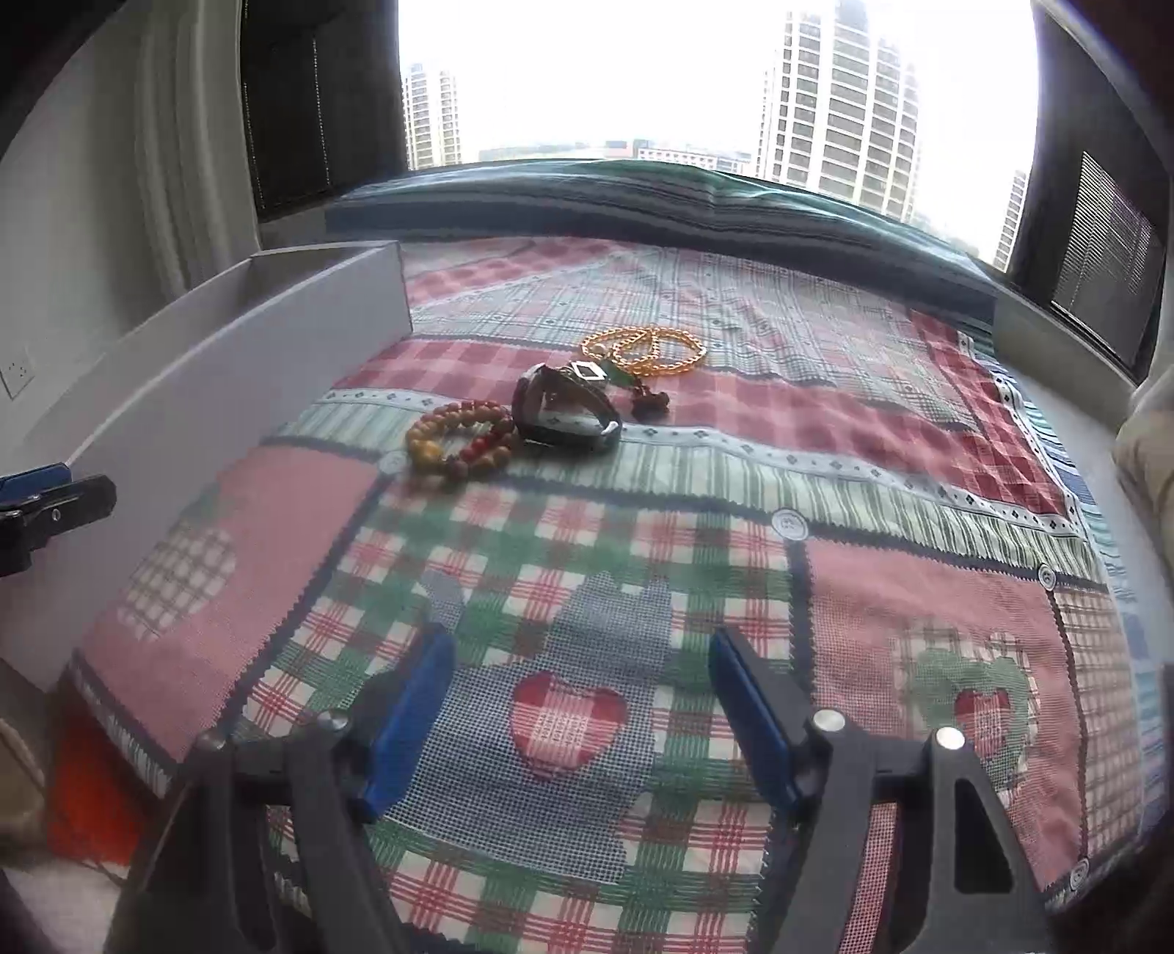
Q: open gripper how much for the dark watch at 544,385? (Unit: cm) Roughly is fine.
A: Roughly 7 cm.
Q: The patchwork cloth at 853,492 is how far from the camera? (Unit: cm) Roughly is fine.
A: Roughly 25 cm.
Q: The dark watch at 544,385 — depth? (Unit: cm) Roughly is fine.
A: Roughly 29 cm.
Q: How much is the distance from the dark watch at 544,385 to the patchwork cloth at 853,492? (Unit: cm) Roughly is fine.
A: Roughly 22 cm.
